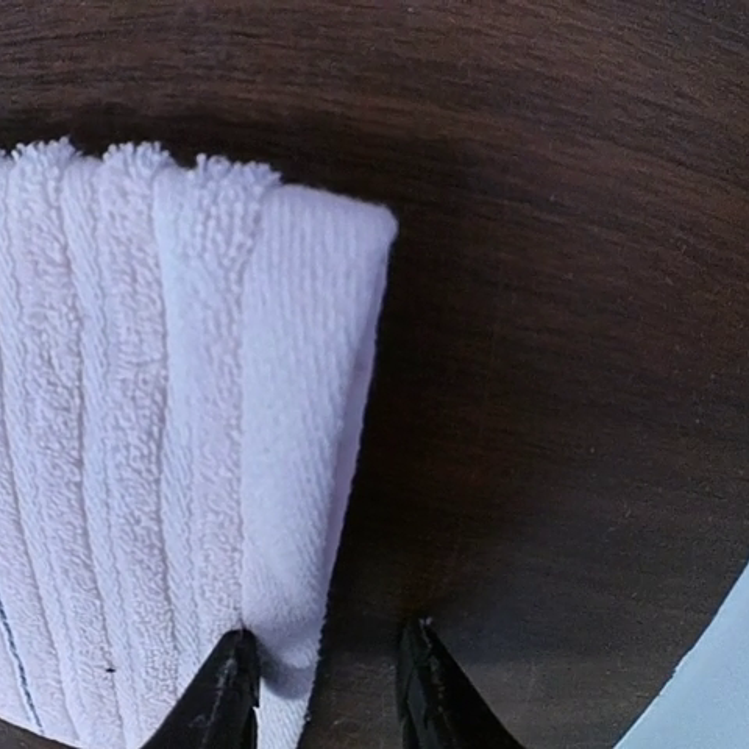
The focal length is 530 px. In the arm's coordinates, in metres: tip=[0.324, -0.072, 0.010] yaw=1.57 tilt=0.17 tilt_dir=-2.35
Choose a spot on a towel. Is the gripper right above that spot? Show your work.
Towel: at (91, 367)
Going straight down, the gripper lands at: (328, 654)
Error right in the picture ≈ -0.033 m
Error up in the picture ≈ 0.059 m
Picture right, in the arm's axes = (cos(yaw), sin(yaw)) = (cos(1.57), sin(1.57)) = (0.001, 1.000)
Picture up, in the arm's axes = (-sin(yaw), cos(yaw)) = (-1.000, 0.001)
Move = error right · picture right + error up · picture up = -0.033 · (0.001, 1.000) + 0.059 · (-1.000, 0.001) = (-0.059, -0.033) m
New position = tip + move = (0.324, -0.072) + (-0.059, -0.033) = (0.265, -0.105) m
Distance to move = √((-0.059)² + (-0.033)²) = 0.068 m
Lined up (within 0.02 m)? 0.068 ≥ 0.02, so no
